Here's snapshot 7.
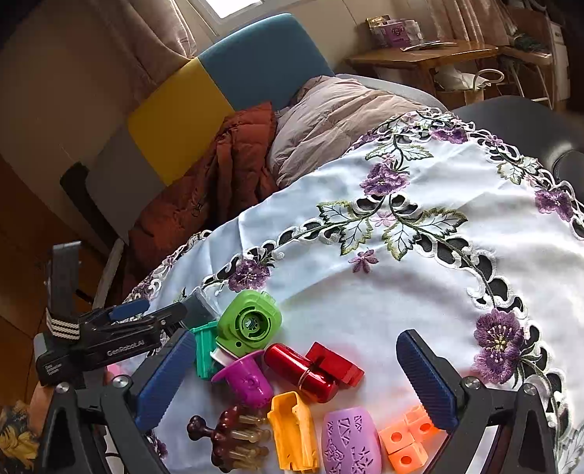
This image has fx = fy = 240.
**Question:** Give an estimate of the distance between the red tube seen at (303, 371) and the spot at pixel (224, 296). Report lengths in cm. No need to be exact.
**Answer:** Roughly 16 cm.

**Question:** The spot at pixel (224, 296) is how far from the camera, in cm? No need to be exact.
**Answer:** The camera is 29 cm from the spot at pixel (224, 296).

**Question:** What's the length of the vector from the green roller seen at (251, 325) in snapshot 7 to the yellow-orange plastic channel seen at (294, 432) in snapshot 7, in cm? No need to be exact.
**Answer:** My estimate is 10 cm.

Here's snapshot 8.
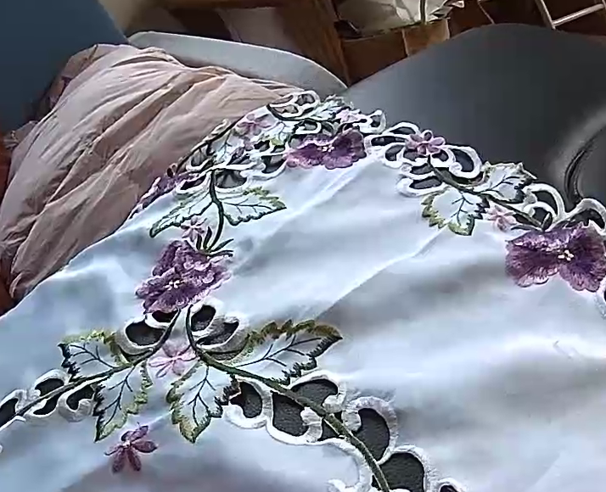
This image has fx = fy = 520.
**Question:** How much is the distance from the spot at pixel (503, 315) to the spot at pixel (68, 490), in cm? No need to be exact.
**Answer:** Around 24 cm.

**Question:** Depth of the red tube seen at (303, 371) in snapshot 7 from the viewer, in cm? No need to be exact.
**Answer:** The camera is 17 cm from the red tube seen at (303, 371) in snapshot 7.

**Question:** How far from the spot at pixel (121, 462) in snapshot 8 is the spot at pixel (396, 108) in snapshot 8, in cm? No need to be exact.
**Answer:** That's roughly 33 cm.

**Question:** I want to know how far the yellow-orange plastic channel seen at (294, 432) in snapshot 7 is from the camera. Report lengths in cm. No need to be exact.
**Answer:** I'd say 14 cm.

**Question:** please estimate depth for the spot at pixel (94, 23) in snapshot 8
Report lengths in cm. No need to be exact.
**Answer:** The depth is 80 cm.

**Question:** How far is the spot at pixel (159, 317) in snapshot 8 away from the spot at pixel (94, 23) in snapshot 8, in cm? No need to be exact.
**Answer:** It's about 71 cm.

